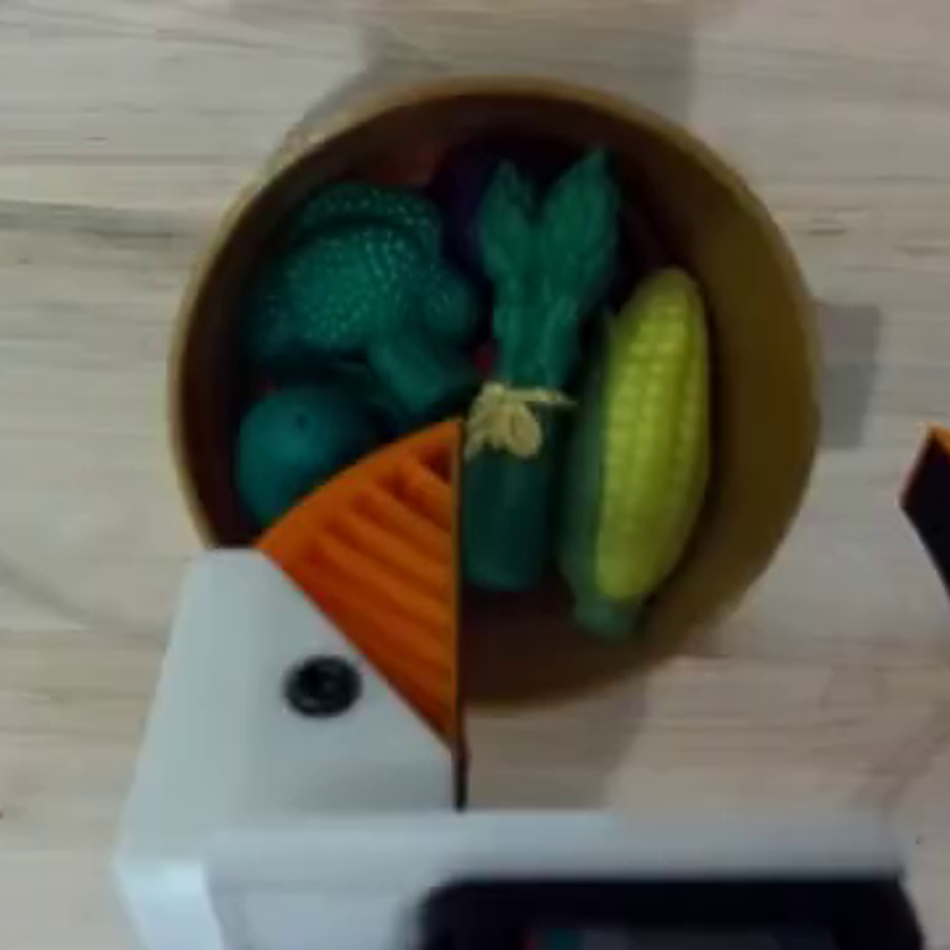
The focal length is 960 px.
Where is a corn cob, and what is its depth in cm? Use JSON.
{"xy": [645, 434], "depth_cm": 24.2}
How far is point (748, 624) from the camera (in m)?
0.320
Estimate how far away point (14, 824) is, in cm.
31.9
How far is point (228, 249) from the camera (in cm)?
21.8
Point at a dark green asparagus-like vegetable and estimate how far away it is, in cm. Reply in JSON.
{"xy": [529, 344], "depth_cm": 24.1}
